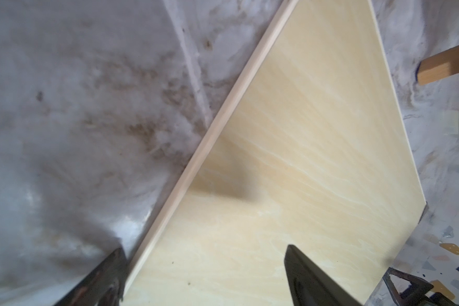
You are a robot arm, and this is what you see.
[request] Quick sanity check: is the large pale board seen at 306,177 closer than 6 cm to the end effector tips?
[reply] No.
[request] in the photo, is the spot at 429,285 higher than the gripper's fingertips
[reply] No.
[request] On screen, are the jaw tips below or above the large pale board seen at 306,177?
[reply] Below.
